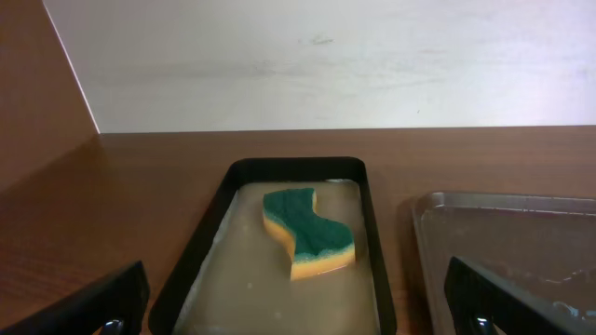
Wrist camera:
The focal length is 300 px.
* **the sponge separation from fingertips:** 21.9cm.
